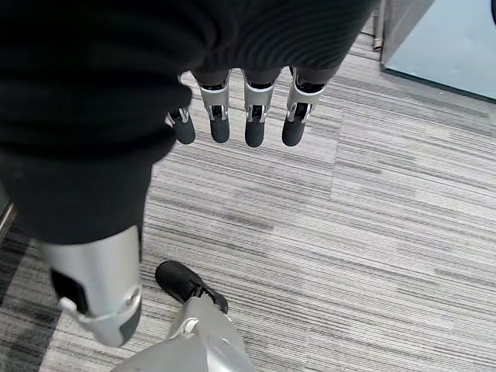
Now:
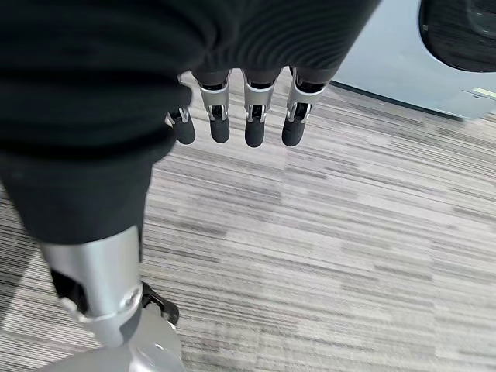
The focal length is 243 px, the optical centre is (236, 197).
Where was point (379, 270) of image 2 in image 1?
[439, 274]
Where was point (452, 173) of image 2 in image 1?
out of view
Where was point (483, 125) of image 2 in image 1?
out of view
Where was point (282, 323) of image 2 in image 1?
[333, 324]
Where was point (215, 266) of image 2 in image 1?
[263, 260]
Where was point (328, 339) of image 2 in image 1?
[383, 345]
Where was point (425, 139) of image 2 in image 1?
[490, 132]
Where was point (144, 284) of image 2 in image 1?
[194, 274]
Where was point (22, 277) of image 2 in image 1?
hidden
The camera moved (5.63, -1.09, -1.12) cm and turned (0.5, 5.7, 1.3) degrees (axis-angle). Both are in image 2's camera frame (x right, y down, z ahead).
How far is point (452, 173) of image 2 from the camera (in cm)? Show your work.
Same point in image 1: out of view, so can't triangulate
Depth ≈ 76.1 cm
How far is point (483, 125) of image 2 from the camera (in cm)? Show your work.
Same point in image 1: out of view, so can't triangulate
Depth ≈ 84.9 cm
